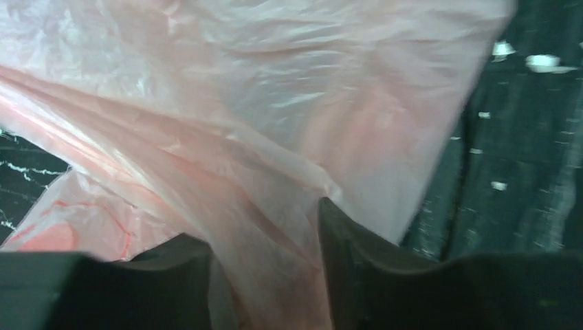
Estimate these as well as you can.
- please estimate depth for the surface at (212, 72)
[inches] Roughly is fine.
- About 8 inches.
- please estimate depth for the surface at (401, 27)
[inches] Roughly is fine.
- About 8 inches.
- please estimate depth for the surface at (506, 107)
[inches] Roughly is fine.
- About 8 inches.
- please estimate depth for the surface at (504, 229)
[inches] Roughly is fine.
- About 8 inches.
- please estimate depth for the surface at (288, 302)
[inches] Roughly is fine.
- About 7 inches.
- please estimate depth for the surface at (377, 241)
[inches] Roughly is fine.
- About 4 inches.
